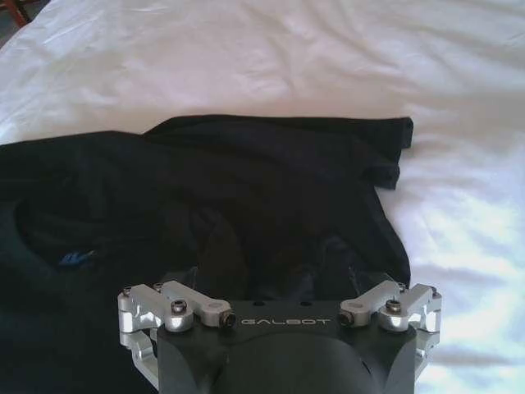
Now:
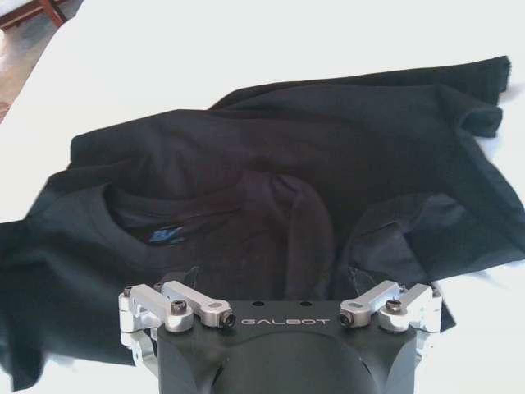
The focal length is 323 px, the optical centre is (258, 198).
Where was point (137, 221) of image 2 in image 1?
[49, 242]
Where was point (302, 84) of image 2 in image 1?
[235, 119]
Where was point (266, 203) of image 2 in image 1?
[181, 234]
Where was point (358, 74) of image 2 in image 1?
[288, 115]
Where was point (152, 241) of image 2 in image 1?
[61, 264]
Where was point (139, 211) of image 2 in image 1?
[53, 232]
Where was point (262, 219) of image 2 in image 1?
[175, 250]
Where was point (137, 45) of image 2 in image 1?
[85, 59]
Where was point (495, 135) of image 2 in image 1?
[392, 188]
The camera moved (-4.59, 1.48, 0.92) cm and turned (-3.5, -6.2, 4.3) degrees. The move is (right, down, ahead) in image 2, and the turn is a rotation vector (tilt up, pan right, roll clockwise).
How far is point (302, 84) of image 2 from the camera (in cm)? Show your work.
Match in image 1: (235, 119)
Lens distortion: small
With the camera's turn undone = (235, 119) rotated by (3.5, 6.2, -4.3) degrees = (263, 99)
Parallax in x = 263 - 302 = -39 px
Pixels from centre = 263 - 258 = 5 px
Depth = (focal length · move right - pixels from centre · move ahead) / parallax = (323 · (-4.59) - 5 · 0.92) / (-39) = (-1482.57 - 4.6) / (-39) = -1487.17 / (-39) = 38.1 cm
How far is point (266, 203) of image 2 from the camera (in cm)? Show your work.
Match in image 1: (181, 234)
Lens distortion: small
With the camera's turn undone = (181, 234) rotated by (3.5, 6.2, -4.3) degrees = (220, 218)
Parallax in x = 220 - 266 = -46 px
Pixels from centre = 220 - 258 = -38 px
Depth = (focal length · move right - pixels from centre · move ahead) / parallax = (323 · (-4.59) - (-38) · 0.92) / (-46) = (-1482.57 - (-34.96)) / (-46) = -1447.61 / (-46) = 31.5 cm
